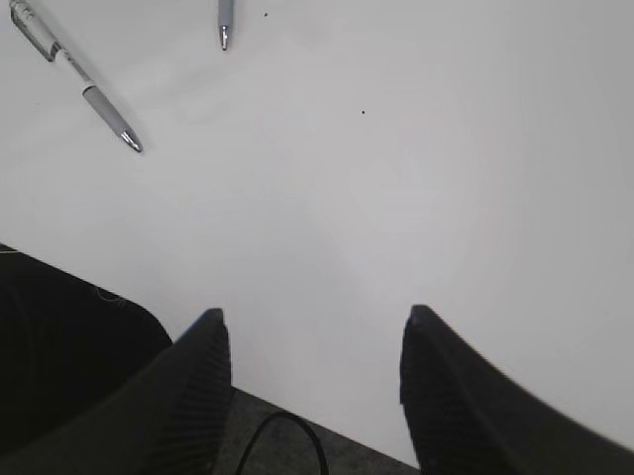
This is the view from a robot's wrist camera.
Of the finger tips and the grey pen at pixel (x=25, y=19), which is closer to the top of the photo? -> The grey pen at pixel (x=25, y=19)
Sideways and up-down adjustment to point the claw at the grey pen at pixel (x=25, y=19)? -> 0.201 m left, 0.059 m up
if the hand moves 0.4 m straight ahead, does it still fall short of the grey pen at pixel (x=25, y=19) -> Nope
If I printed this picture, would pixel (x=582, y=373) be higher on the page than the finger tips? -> Nope
